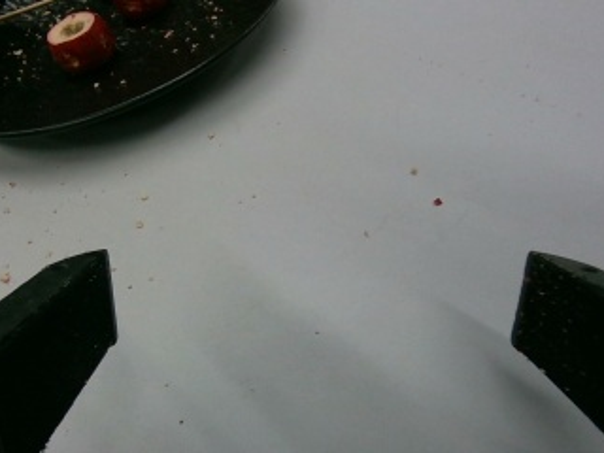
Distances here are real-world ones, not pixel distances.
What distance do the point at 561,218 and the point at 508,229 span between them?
16 mm

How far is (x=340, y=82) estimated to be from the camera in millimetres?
184

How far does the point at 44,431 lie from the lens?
0.06 m

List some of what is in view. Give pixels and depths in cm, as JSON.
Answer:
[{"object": "fruit", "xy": [78, 38], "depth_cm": 18.8}, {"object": "plate", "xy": [65, 93], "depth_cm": 19.0}]

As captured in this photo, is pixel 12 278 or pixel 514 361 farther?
pixel 12 278

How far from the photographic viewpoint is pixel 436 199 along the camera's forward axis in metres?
0.14

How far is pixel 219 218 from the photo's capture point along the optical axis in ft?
0.49

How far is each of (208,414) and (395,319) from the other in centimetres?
5.8

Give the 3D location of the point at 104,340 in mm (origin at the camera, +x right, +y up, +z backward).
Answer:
(-40, -23, -81)

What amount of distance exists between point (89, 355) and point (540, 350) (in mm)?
86

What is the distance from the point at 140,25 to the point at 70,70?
0.05 metres

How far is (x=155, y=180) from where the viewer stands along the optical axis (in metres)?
0.16

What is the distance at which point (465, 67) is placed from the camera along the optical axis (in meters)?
0.18

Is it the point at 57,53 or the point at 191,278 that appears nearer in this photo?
the point at 191,278

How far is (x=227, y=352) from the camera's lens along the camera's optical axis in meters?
0.12

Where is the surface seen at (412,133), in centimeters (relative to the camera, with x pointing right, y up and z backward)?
(4.2, 3.6, -16.0)

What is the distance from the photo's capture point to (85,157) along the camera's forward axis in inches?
7.03

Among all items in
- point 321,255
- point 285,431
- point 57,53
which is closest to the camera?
point 285,431
